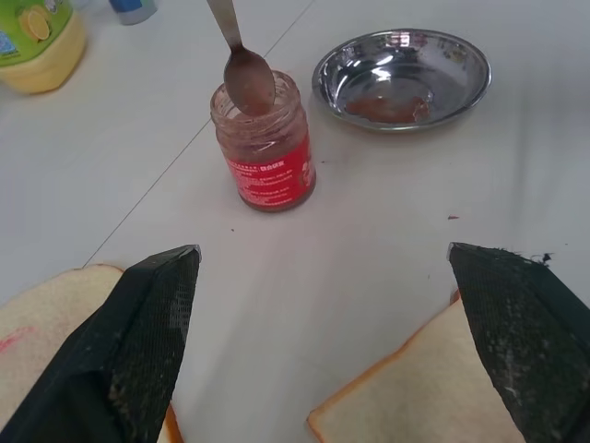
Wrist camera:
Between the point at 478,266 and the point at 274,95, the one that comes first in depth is the point at 478,266.
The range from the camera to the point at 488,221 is 8.9 inches.
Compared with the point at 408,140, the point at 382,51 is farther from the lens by 2.0 inches.
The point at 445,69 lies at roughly 12.1 inches from the camera.
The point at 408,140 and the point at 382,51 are 4.3 inches apart.
